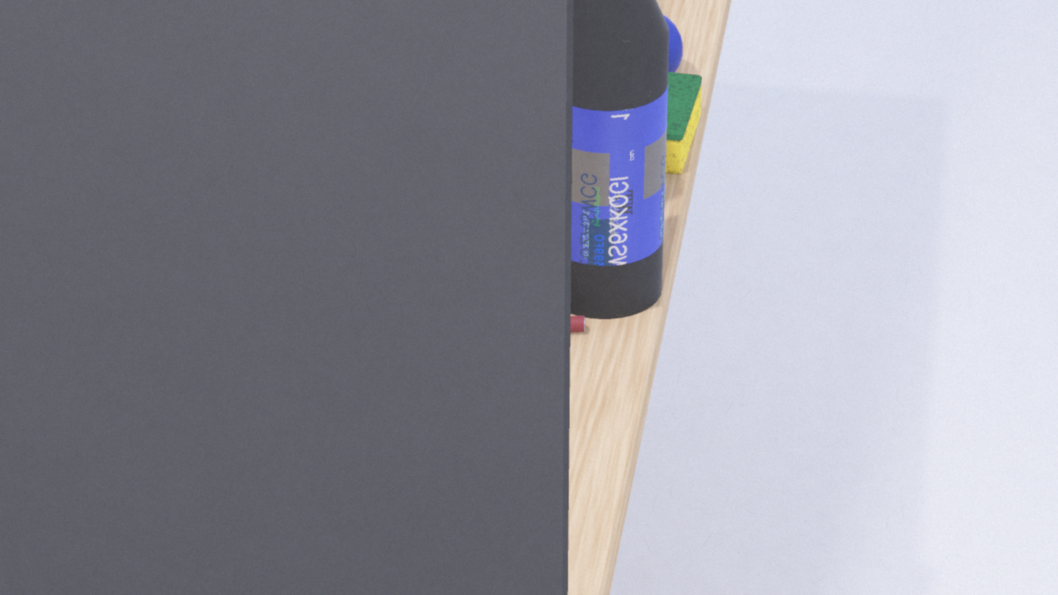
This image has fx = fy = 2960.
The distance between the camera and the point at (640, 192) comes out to 6 feet.
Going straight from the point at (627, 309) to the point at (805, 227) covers 4 feet.
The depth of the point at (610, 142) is 6 feet.
